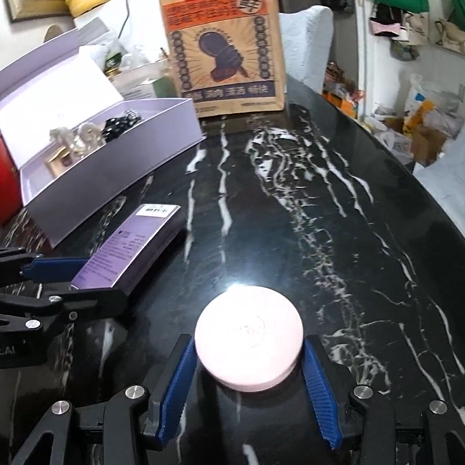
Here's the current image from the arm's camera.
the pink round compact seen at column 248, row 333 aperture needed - 4.9 cm.
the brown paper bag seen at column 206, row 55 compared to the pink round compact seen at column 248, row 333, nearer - The pink round compact.
